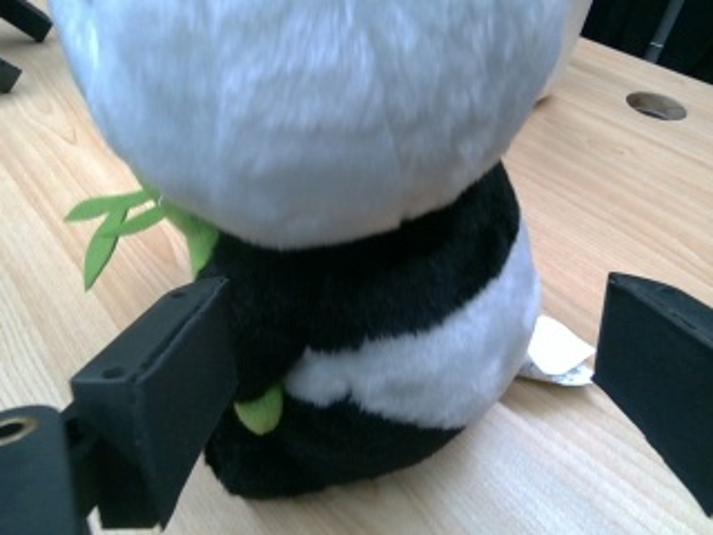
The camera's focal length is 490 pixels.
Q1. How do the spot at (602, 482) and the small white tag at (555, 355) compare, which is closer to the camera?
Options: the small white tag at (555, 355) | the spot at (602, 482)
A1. the spot at (602, 482)

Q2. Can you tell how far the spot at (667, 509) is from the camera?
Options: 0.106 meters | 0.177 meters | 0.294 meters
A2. 0.177 meters

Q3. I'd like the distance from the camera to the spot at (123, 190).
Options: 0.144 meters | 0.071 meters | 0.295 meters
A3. 0.295 meters

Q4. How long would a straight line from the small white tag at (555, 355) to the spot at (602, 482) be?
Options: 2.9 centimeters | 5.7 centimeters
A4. 5.7 centimeters

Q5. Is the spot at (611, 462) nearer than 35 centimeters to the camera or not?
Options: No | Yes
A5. Yes

